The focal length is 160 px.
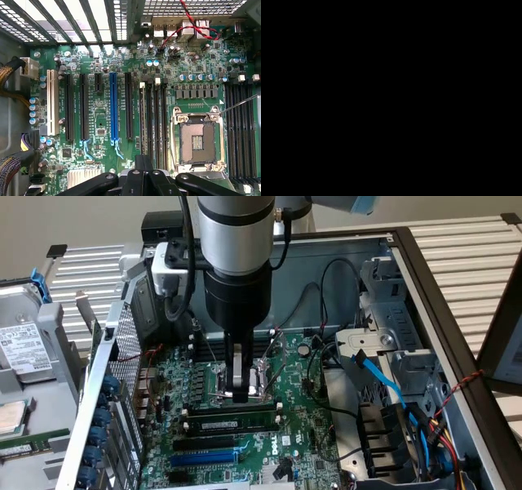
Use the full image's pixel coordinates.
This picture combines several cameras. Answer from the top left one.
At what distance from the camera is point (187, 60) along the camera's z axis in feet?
0.758

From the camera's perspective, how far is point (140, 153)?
0.224m

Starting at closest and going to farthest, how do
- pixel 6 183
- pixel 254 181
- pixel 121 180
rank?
pixel 121 180, pixel 6 183, pixel 254 181

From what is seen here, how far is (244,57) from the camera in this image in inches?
9.23

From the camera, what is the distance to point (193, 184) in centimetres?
8.6

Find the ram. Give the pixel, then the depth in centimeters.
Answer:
(142, 119), 22.5 centimeters

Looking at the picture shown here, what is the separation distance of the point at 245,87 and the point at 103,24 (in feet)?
0.695

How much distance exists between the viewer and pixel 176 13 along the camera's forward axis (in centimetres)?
19.1

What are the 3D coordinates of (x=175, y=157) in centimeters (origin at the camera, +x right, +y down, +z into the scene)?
(6.3, 8.1, 22.4)

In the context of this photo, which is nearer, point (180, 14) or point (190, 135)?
point (180, 14)

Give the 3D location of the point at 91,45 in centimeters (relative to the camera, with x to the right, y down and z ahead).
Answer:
(-5.4, -7.7, 22.8)

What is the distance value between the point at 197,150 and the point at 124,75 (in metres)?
0.146

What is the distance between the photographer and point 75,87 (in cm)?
22.5

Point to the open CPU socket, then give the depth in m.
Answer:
(198,140), 0.227 m

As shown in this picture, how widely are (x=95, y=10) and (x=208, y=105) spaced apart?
189mm

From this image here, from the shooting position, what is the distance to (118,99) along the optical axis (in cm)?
22.6

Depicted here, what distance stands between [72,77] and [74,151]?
10.5 centimetres

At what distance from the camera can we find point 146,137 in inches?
8.81

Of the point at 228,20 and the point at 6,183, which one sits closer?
the point at 6,183
